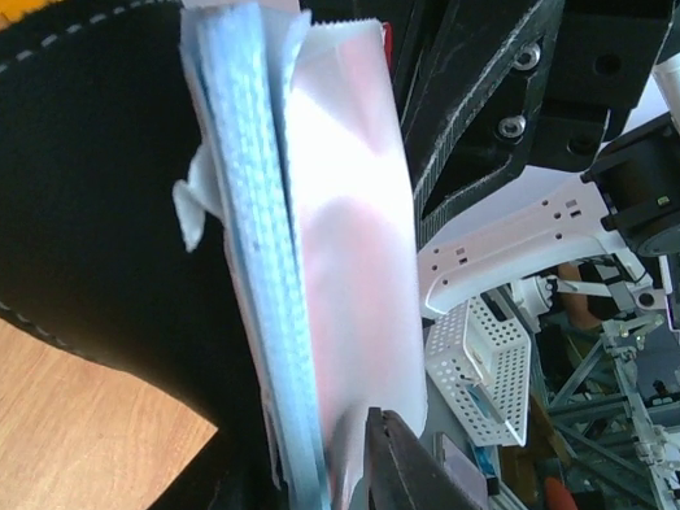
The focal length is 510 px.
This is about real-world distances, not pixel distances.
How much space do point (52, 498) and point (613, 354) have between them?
378.8 centimetres

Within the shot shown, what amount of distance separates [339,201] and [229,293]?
0.02 meters

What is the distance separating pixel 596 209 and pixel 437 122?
371 mm

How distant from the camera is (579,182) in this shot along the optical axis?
1.451 feet

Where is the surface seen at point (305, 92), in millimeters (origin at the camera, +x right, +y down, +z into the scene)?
(-5, -22, 68)

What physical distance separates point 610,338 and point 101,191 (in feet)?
12.56

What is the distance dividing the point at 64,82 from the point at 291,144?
2.9cm

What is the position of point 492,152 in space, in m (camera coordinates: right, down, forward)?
(0.043, -0.029, 0.147)

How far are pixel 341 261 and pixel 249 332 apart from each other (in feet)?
0.07

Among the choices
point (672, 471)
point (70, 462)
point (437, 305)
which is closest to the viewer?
point (70, 462)

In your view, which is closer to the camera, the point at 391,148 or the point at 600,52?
the point at 391,148

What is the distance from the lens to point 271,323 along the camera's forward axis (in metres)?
0.07

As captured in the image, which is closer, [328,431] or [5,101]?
[5,101]

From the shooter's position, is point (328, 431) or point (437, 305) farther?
point (437, 305)

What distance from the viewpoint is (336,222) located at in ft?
0.27

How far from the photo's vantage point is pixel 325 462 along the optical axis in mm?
87

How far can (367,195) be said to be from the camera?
0.09m

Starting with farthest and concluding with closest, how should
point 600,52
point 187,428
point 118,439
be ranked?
point 187,428 > point 118,439 > point 600,52

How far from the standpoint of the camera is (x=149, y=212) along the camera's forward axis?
0.224 ft

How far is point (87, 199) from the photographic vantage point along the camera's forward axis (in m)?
0.07

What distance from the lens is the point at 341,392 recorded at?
0.299ft

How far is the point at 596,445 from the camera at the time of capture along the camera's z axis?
3.32 metres

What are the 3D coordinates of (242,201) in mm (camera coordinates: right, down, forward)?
(-12, -7, 63)
